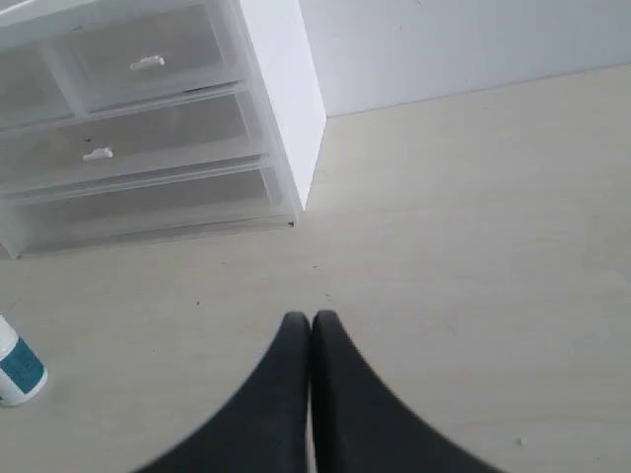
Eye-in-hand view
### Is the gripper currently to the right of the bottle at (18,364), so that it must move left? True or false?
true

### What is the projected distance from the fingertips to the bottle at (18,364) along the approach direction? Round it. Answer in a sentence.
Along the tool axis, the bottle at (18,364) sits beyond the tool tip by 0.20 m.

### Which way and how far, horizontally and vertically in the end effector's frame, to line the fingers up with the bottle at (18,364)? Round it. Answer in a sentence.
The in-plane displacement from the gripper axis to the bottle at (18,364) amounts to 0.22 m left and 0.16 m down.

